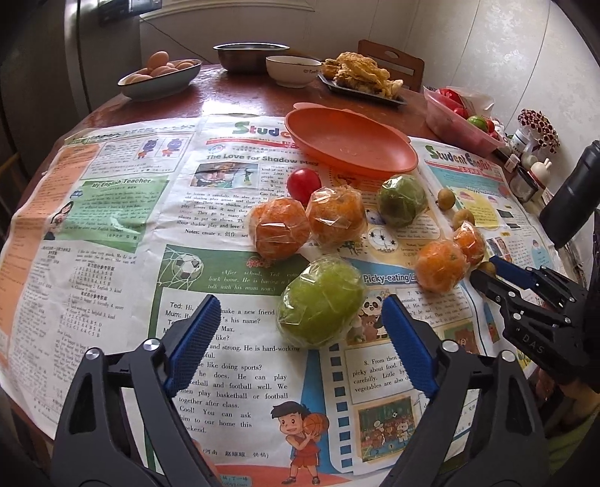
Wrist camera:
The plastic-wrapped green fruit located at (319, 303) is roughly 0.036 m across.
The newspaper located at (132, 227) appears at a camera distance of 0.149 m.
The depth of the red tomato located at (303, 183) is 0.177 m.
